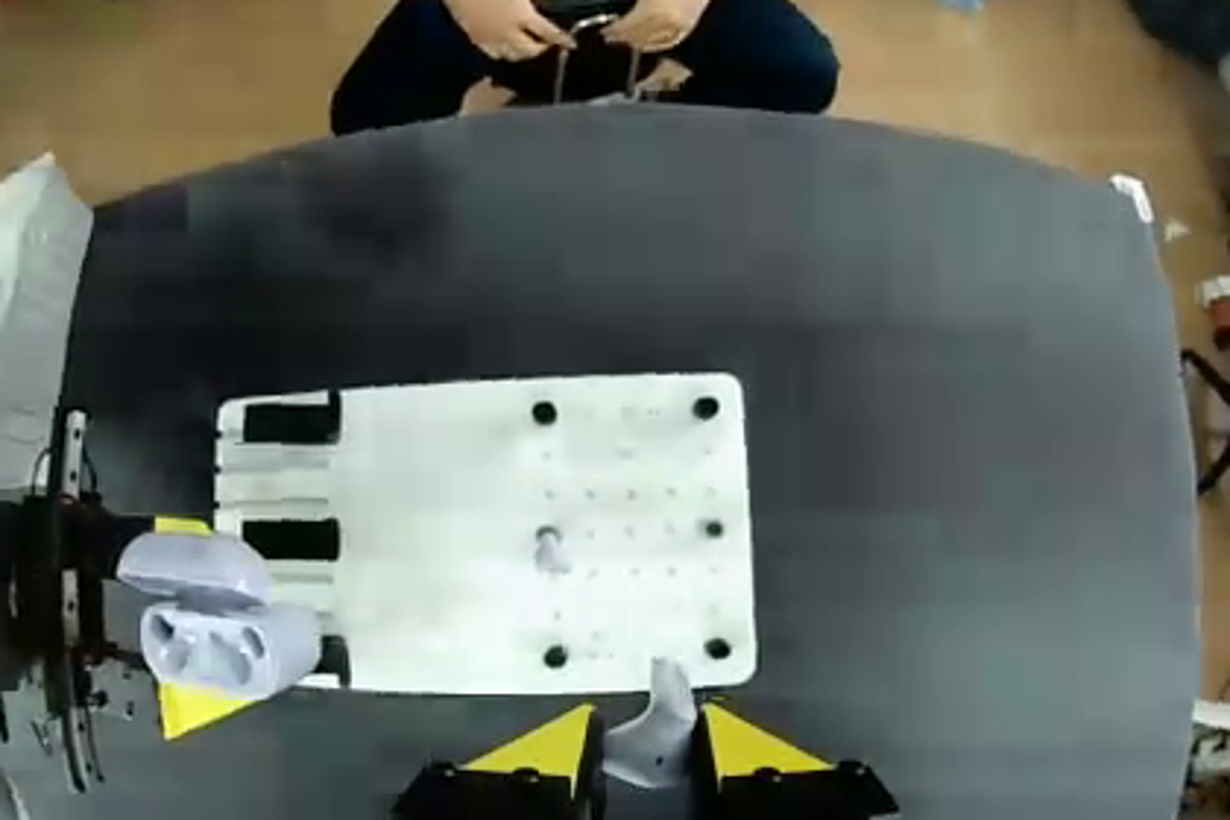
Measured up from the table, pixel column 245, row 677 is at 17.6 cm.
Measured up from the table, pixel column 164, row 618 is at 17.6 cm.
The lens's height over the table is 31.2 cm.
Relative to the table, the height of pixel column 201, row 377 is 0.0 cm.
